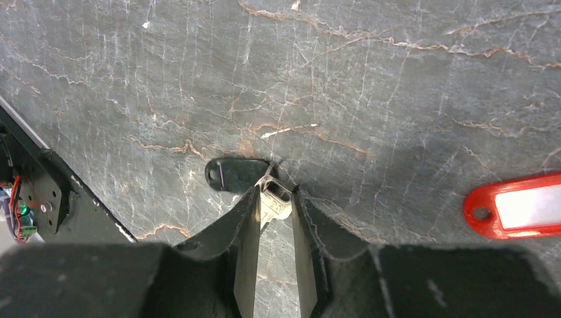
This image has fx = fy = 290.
> does the gripper's pointing line pass within 0.7 in of the dark-headed key @ <231, 174>
A) No
B) Yes
A
> How far does the dark-headed key @ <231, 174> lie from the point of view of this shot?
A) 14 in
B) 67 in
C) 31 in
D) 7 in
D
